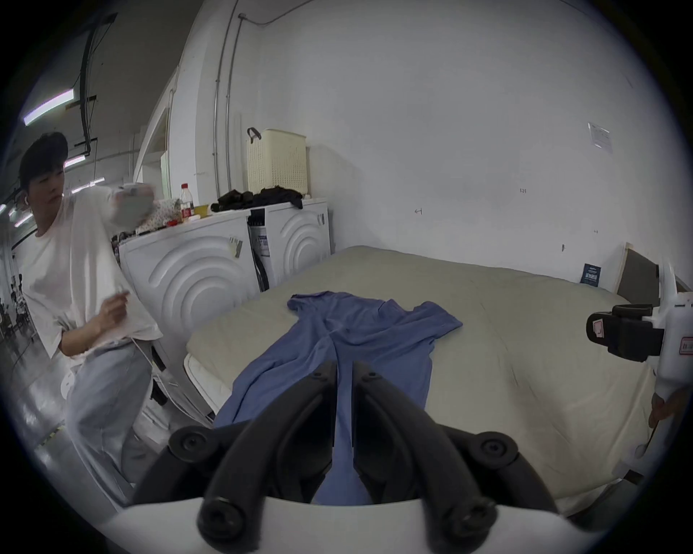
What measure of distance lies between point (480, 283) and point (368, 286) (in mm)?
514

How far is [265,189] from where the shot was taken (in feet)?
3.396

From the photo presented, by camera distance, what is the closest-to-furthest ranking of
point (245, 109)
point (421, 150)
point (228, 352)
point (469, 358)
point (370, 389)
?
point (370, 389) → point (469, 358) → point (228, 352) → point (421, 150) → point (245, 109)

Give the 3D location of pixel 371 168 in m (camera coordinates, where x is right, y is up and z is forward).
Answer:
(0.161, 0.727, 1.226)

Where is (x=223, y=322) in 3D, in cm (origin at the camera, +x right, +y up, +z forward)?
(-41.6, -15.2, 60.1)

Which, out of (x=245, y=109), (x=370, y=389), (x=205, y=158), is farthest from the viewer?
(x=245, y=109)

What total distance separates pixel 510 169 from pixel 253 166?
1.586 metres

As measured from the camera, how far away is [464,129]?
0.851m

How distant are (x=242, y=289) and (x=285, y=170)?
0.841 meters

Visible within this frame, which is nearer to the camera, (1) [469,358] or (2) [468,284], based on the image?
(1) [469,358]

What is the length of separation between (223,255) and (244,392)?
1.902ft

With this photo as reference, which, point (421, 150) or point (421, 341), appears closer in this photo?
point (421, 341)

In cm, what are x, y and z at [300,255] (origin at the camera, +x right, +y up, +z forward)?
(-27.0, 12.9, 117.7)

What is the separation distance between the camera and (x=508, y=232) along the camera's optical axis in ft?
3.097

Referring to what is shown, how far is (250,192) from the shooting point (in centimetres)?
104.1

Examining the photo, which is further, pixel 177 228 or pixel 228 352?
pixel 177 228

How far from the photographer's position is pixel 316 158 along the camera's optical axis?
1.379m

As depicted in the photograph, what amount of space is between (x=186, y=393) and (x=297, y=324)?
652mm

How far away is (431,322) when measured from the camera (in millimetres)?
534

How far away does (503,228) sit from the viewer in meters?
0.955

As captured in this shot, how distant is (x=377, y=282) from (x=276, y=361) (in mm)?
531

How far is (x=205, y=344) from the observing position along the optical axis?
1.649 ft

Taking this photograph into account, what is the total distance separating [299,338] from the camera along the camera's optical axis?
20.34 inches
